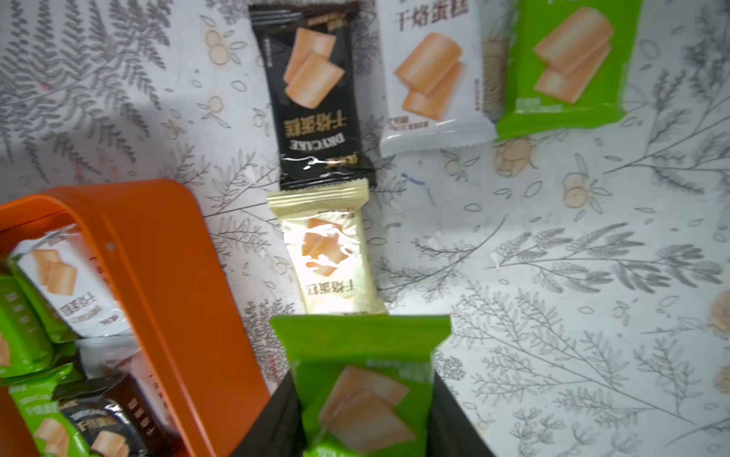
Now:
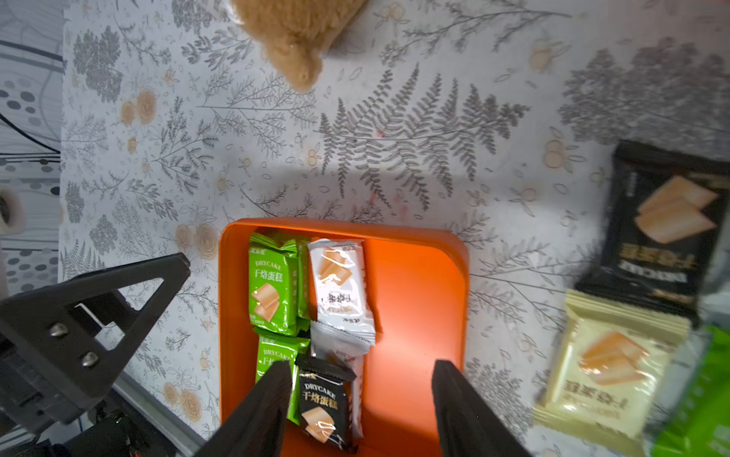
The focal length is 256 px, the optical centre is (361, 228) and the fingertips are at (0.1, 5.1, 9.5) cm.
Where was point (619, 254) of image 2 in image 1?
[286, 135]
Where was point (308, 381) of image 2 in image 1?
[72, 410]
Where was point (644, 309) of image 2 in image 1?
[332, 185]
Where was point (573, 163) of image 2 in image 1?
[236, 52]
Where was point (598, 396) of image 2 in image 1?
[332, 288]
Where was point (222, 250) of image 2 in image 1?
out of view
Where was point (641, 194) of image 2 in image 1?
[280, 61]
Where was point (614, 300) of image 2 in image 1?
[309, 186]
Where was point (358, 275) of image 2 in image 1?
[87, 267]
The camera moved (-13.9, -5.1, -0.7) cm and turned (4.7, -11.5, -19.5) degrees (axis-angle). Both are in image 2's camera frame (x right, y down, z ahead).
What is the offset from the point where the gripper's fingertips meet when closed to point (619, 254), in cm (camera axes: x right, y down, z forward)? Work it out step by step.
Same point in image 1: (286, 135)
Lens distortion: small
Without the rotation = (286, 135) rotated by (-4.7, 11.5, 19.5) degrees = (369, 150)
Shift in x = 369 - 619 = -250 px
Pixels from centre = 369 - 361 = 8 px
Depth = (focal length × move right - pixels from centre × move ahead) / shift = (256 × (-13.9) - 8 × (-0.7)) / (-250) = (-3558.4 - (-5.6)) / (-250) = -3552.8 / (-250) = 14.2 cm
Right of the camera = (x - centre x) × depth / focal length = (619 - 361) × 14.2 / 256 = 14.3 cm
Down from the camera = (y - centre y) × depth / focal length = (254 - 228) × 14.2 / 256 = 1.4 cm
From the fingertips = (right, down, depth) - fingertips = (14.3, 1.4, 14.2) - (0.1, 5.1, 9.5) = (14.2, -3.7, 4.7) cm
Would closing now pinch that exact spot? no
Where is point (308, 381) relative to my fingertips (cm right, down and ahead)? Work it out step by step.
Same point in image 1: (72, 410)
Lens distortion: small
Without the rotation = (72, 410) rotated by (-4.7, 11.5, 19.5) degrees = (122, 318)
Shift in x = 122 - 308 = -186 px
Pixels from centre = 122 - 361 = -239 px
Depth = (focal length × move right - pixels from centre × move ahead) / shift = (256 × (-13.9) - (-239) × (-0.7)) / (-186) = (-3558.4 - 167.3) / (-186) = -3725.7 / (-186) = 20.0 cm
Right of the camera ≈ -4.1 cm
Down from the camera ≈ 11.1 cm
From the fingertips = (right, down, depth) - fingertips = (-4.1, 11.1, 20.0) - (0.1, 5.1, 9.5) = (-4.2, 6.0, 10.5) cm
Would closing now pinch that exact spot? no
